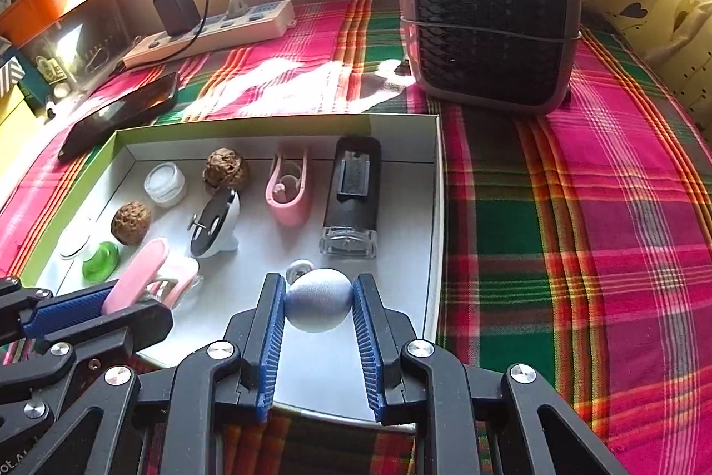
Q1. After the pink clip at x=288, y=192 and the phone trade places, the phone ends up on which side of where it started in the image, left or right?
A1. right

Q2. With a horizontal ruler's zero at the left edge of the photo, which has the smaller reading, the phone or the power strip?
A2. the phone

